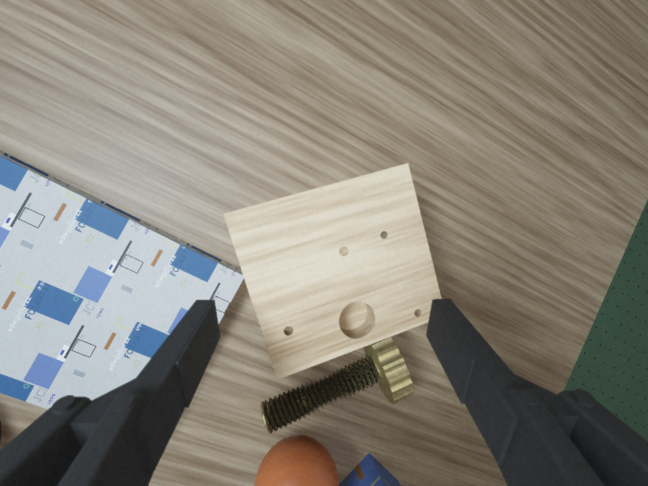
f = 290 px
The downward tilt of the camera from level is 78°.
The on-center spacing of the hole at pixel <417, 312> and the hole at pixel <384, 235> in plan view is 4.8 centimetres.
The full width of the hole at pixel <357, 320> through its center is 2.0 centimetres.
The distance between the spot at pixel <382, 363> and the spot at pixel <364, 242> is 8.2 centimetres.
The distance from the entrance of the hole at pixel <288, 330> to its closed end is 0.7 centimetres.
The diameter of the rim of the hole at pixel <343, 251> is 0.5 centimetres.
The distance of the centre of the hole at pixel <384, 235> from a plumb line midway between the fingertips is 5.1 centimetres.
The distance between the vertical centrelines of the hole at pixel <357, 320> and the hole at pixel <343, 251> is 3.7 centimetres.
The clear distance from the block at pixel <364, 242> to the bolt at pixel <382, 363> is 1.4 centimetres.
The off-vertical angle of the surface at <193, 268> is 90°.
